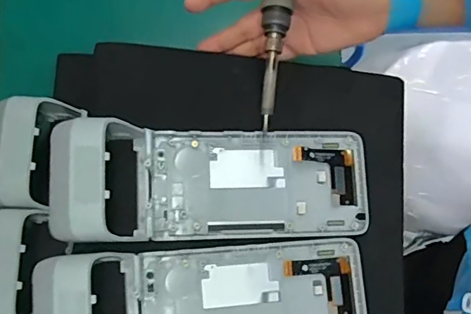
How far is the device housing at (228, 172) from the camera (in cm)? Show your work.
Edges: (48, 180), (366, 180)
Physical size ≈ 23.1 cm
Apparent size = 366 − 48 = 318 px
Focal length ≈ 460 px
Depth = focal length × physical size ÷ apparent size = 460 × 23.1 ÷ 318 = 33.4 cm
